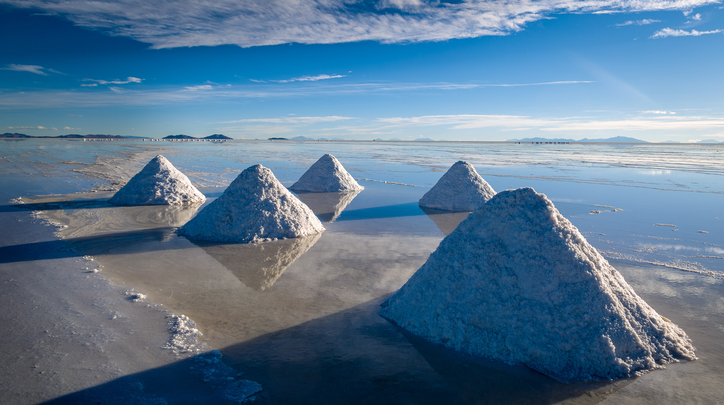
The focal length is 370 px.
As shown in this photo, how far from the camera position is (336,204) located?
1105 cm

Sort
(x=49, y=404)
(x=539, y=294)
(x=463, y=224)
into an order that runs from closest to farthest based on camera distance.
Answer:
(x=49, y=404)
(x=539, y=294)
(x=463, y=224)

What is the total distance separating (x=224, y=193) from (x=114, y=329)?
3.96m

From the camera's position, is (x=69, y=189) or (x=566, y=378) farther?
(x=69, y=189)

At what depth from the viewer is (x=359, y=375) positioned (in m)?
2.93

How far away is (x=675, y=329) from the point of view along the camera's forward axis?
354cm

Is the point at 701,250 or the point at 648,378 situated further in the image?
the point at 701,250

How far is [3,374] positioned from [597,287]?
16.0ft

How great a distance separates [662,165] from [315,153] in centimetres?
3308

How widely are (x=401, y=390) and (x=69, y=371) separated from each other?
8.54 ft

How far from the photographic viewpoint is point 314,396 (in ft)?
8.84

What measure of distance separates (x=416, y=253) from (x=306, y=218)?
2.49 m

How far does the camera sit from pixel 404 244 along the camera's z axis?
6.77 metres

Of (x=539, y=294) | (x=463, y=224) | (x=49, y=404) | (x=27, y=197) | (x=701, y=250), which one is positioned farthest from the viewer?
(x=27, y=197)

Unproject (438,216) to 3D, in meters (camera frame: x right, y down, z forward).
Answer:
(1.96, 0.37, 9.39)

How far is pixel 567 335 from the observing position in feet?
9.95

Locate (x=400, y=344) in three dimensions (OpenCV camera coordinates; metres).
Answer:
(0.36, 1.31, 3.39)

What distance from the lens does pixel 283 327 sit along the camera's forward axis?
3682mm

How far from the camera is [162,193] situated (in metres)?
10.3

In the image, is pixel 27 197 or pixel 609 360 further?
pixel 27 197

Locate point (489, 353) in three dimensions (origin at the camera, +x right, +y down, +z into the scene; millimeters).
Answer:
(1109, 1320, 3215)

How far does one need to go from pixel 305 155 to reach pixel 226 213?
31.9 meters

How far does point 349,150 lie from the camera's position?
53.9 m
